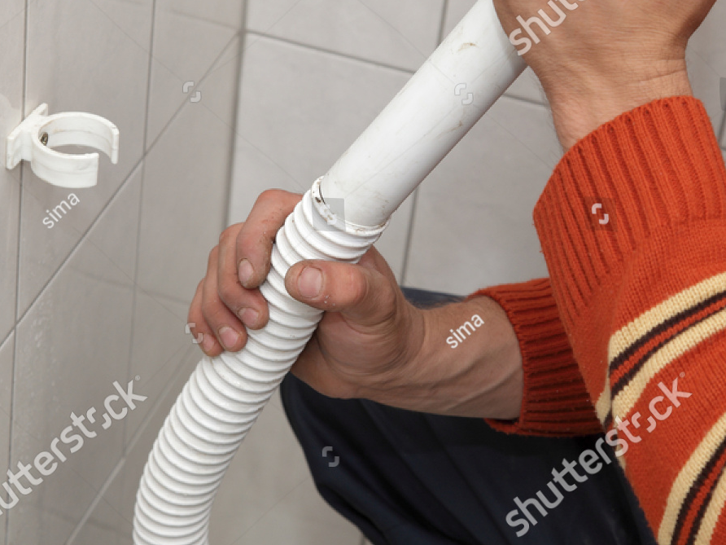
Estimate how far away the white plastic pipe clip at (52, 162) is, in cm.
77.3
